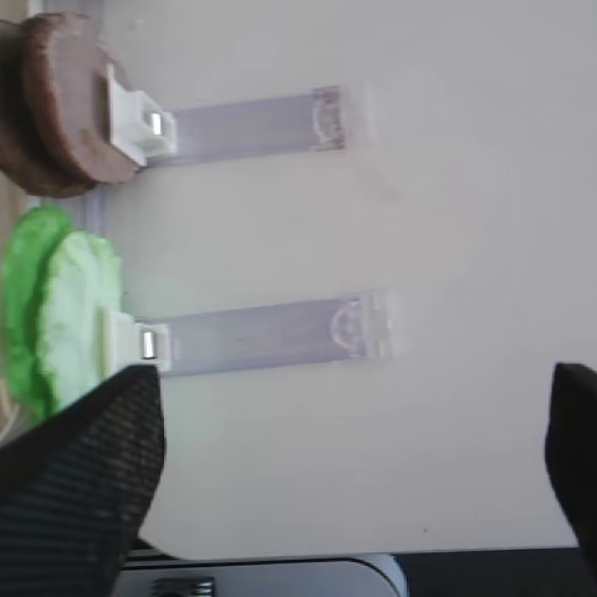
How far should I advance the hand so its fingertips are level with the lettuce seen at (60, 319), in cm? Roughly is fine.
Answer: About 12 cm.
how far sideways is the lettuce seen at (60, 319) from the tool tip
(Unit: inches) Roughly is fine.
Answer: Left by 5 in.
